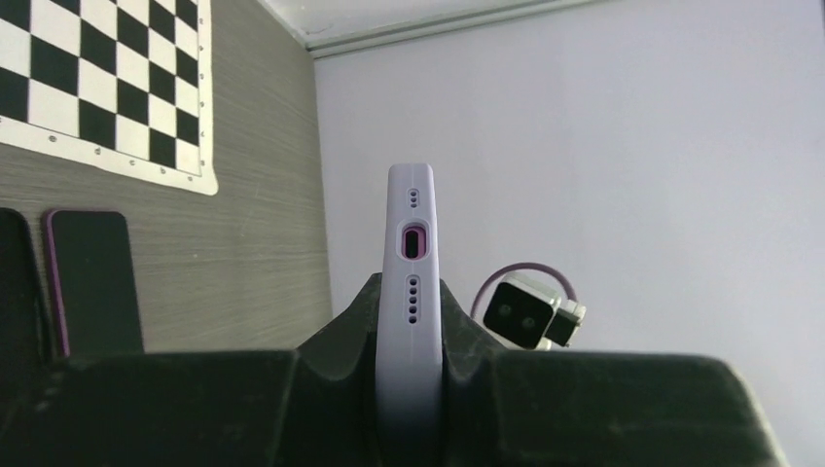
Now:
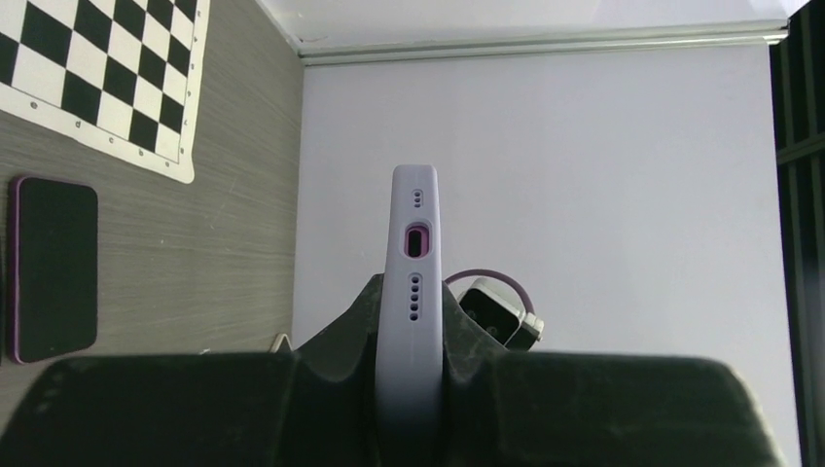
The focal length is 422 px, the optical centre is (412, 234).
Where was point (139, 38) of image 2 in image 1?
[145, 55]
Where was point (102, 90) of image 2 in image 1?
[116, 114]
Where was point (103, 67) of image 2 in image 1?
[114, 90]
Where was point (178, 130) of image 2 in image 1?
[196, 143]
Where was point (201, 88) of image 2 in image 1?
[213, 96]
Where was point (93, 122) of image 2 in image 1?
[112, 146]
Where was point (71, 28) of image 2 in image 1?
[77, 56]
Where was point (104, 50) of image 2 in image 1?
[113, 72]
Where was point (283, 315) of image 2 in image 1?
[323, 312]
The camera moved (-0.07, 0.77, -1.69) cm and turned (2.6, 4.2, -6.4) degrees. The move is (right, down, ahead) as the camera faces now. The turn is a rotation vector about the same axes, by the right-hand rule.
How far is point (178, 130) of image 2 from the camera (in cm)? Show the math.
Match in image 1: (196, 143)
Lens distortion: small
With the camera's turn undone = (196, 143) rotated by (-2.6, -4.2, 6.4) degrees = (169, 134)
Shift in x = 169 - 178 = -9 px, too small to triangulate
Depth by eye ≈ 50.3 cm
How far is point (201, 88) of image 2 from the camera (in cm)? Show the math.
Match in image 1: (213, 96)
Lens distortion: small
With the camera's turn undone = (213, 96) rotated by (-2.6, -4.2, 6.4) degrees = (193, 89)
Shift in x = 193 - 201 = -8 px, too small to triangulate
Depth by eye ≈ 55.0 cm
